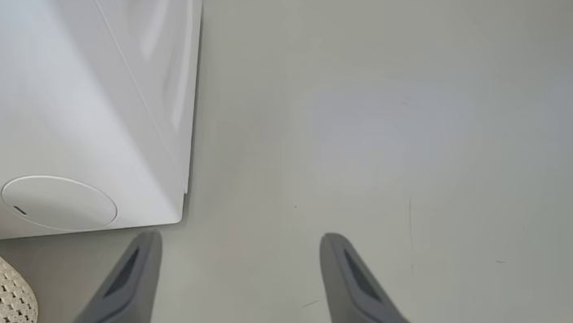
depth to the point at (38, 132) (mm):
272
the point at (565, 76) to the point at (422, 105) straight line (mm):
159
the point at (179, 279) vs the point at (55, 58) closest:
point at (55, 58)
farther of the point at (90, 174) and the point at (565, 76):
point at (565, 76)
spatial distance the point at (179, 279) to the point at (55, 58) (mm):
246
